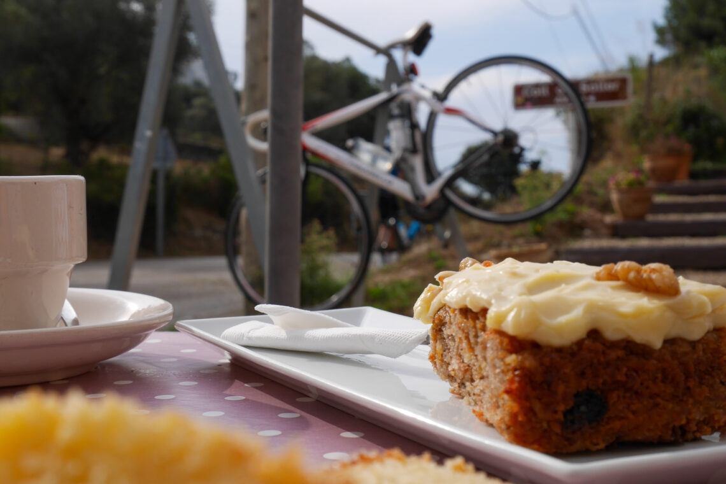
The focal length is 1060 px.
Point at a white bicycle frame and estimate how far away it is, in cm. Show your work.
Location: (360, 165)
Opposite edges: (244, 126), (495, 133)
Apparent size = √((495 - 244)² + (133 - 126)²) = 251 px
Physical size ≈ 108.3 cm
Depth = focal length · physical size / apparent size = 1060 · 108.3 / 251 = 457.4 cm
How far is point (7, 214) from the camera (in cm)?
266.7
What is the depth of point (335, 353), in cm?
275.1
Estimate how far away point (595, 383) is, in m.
2.552
